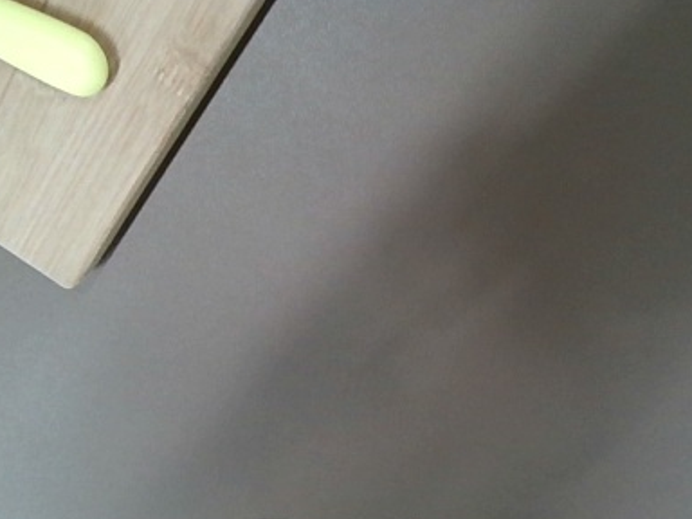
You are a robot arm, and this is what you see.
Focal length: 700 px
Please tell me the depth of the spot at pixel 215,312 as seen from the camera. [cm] Looks like 29.5 cm.
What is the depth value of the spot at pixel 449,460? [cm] I'd estimate 30.9 cm.
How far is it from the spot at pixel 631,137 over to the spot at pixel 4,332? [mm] 274 mm
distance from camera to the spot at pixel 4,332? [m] The camera is 0.319 m from the spot at pixel 4,332.
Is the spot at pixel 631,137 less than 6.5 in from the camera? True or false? False.
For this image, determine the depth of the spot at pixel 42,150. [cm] Maybe 26.2 cm.
